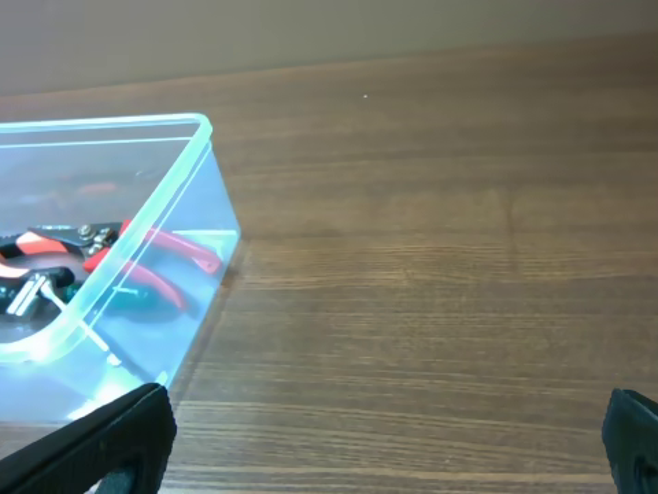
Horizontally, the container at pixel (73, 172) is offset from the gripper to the left.
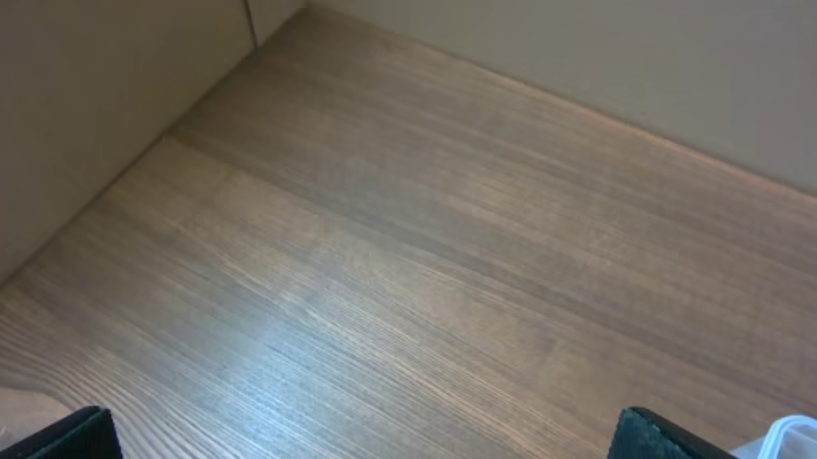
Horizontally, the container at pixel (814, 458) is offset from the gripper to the right.
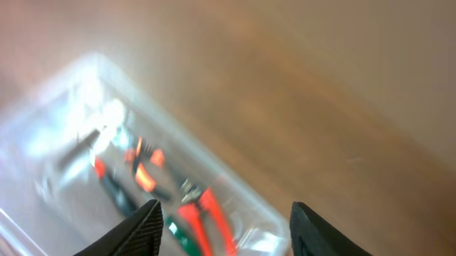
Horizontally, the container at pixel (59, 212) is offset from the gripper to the left.
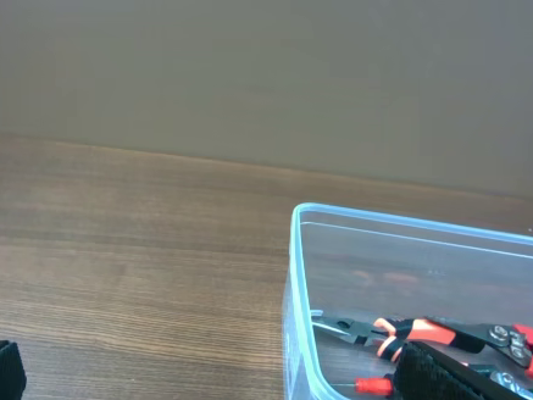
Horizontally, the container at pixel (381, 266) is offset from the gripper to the right.
